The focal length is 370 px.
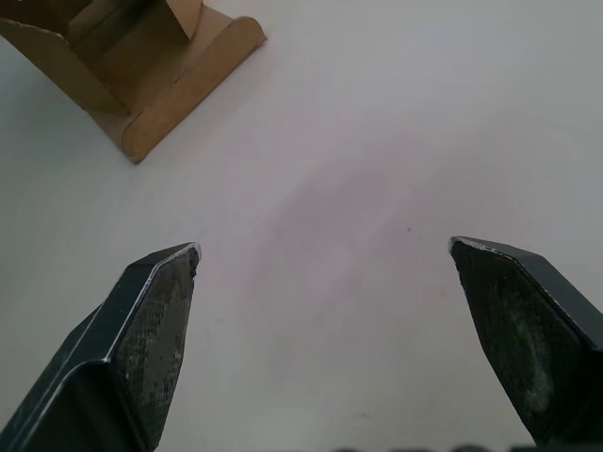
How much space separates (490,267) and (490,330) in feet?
0.048

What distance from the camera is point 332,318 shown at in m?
0.134

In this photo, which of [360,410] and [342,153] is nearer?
[360,410]

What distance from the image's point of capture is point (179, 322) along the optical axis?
0.276 feet

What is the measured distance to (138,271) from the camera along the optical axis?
73 millimetres

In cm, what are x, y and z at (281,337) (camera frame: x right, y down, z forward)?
(-0.7, 4.2, 13.5)

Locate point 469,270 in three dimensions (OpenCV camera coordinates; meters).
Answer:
(0.043, 0.012, 0.092)

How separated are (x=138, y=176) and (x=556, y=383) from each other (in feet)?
0.647

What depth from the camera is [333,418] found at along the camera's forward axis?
0.115 meters

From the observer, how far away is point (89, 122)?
23.1cm

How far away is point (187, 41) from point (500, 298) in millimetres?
220

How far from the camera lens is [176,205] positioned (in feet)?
0.602

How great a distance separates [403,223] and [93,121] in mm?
201

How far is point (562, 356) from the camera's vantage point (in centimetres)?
6.1

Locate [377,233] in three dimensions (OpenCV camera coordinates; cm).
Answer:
(3.0, 0.4, 14.4)

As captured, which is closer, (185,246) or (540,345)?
(540,345)

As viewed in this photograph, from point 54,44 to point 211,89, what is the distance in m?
0.077

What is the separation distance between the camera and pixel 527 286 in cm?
6.9

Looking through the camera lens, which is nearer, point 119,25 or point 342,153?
point 342,153

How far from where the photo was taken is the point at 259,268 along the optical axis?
0.153m

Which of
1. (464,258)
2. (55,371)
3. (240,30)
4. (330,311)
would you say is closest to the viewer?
(55,371)

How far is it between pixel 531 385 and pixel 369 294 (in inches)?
2.62

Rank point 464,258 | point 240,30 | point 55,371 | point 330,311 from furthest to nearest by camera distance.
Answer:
point 240,30 → point 330,311 → point 464,258 → point 55,371
